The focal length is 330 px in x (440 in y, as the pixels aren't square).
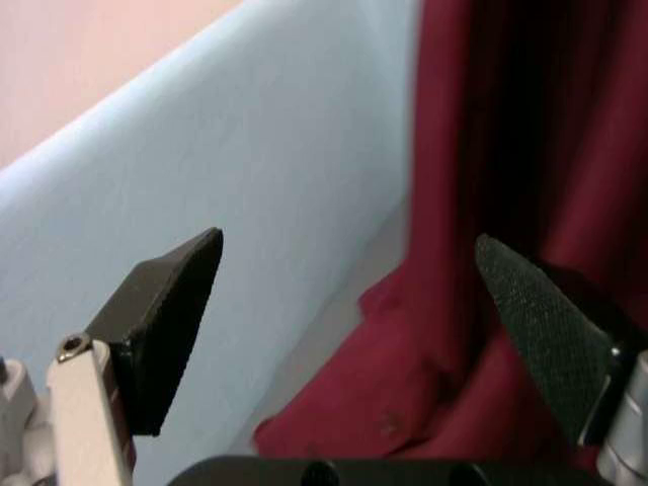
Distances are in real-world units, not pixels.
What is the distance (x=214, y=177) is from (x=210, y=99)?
0.277 feet

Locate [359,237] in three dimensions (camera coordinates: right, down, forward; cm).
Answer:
(7.3, -0.9, 62.5)

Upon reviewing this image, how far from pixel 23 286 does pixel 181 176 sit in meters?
0.20

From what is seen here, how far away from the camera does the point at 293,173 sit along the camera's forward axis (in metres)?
0.55

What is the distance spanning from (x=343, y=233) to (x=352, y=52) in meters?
0.26

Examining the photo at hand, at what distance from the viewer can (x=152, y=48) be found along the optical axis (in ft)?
1.85

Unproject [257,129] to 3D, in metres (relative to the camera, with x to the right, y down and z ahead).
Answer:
(-0.099, -0.134, 0.515)

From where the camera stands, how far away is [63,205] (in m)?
0.39

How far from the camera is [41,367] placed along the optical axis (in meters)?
0.37

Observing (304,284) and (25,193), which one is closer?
(25,193)

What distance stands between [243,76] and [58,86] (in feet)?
0.91

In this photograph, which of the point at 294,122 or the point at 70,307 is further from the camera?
the point at 294,122

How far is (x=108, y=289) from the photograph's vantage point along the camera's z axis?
16.08 inches

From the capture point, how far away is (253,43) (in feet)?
1.69

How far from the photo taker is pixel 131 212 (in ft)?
1.39

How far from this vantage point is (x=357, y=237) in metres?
0.62

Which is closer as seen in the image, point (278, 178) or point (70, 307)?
point (70, 307)

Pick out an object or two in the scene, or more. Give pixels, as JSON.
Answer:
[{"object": "red cloth", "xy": [437, 253]}]
